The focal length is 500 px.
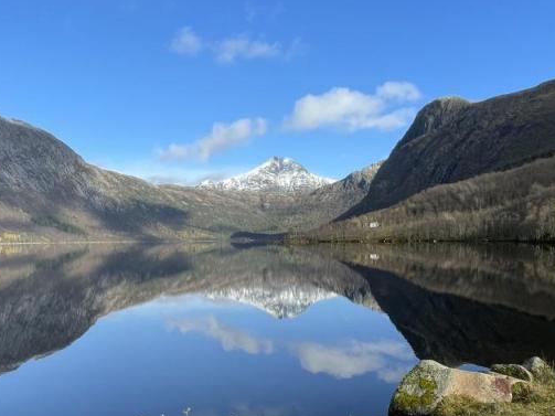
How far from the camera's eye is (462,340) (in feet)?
70.6

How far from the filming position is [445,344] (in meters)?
21.1

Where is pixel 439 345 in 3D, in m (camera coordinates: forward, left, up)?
(20.96, -7.36, -6.31)

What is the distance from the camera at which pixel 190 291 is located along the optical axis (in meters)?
49.1

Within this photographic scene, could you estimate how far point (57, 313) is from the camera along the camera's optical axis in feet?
119

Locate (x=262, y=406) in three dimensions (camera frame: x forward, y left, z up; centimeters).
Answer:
(1380, 41, -586)

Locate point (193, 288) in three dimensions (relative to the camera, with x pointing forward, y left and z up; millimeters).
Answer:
(52040, 8128, -8936)

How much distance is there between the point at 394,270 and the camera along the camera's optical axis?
62.8m

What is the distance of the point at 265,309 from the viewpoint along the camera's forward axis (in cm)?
3539

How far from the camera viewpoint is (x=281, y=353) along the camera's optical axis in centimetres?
2049

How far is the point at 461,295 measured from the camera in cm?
3643

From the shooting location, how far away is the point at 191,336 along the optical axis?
1015 inches
